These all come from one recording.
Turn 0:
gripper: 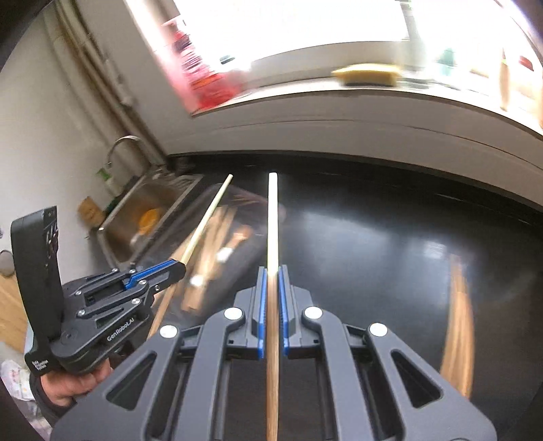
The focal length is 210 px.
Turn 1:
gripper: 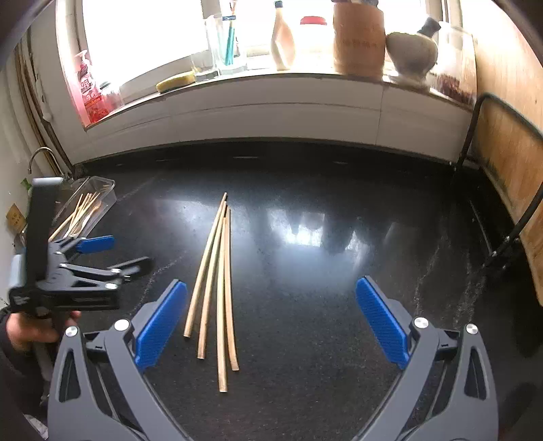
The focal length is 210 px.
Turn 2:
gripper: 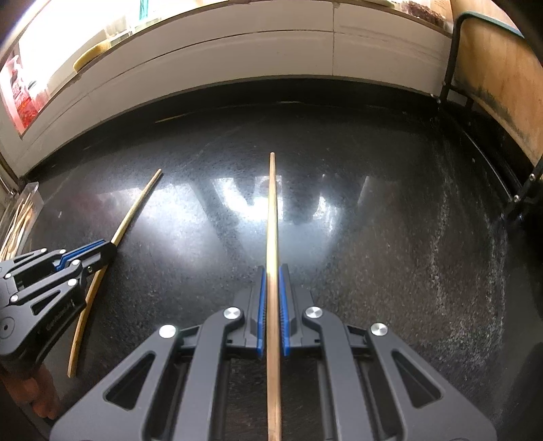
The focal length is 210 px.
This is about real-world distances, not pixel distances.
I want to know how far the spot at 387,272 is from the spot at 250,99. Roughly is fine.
29 cm

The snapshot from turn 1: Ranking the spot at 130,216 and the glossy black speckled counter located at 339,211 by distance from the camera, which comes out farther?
The spot at 130,216

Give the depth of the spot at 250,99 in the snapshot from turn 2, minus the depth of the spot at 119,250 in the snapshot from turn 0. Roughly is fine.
-40 cm

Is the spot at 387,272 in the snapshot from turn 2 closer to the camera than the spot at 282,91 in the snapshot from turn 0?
Yes

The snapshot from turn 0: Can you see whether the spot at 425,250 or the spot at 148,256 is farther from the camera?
The spot at 148,256

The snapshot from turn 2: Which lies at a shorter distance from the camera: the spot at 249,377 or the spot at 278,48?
The spot at 249,377

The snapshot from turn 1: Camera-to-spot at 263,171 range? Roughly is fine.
39 cm

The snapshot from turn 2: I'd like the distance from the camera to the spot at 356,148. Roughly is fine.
20 cm

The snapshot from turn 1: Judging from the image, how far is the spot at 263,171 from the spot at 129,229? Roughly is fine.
29 cm

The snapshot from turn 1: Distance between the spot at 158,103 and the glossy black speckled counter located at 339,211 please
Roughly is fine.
46 cm

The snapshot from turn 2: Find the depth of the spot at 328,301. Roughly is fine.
12 cm

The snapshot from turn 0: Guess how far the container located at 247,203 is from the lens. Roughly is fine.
40 cm

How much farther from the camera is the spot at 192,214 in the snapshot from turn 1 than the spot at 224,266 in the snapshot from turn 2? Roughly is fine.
20 cm

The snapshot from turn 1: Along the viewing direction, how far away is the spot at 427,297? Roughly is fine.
20 cm

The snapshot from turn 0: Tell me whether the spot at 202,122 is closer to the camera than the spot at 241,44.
No

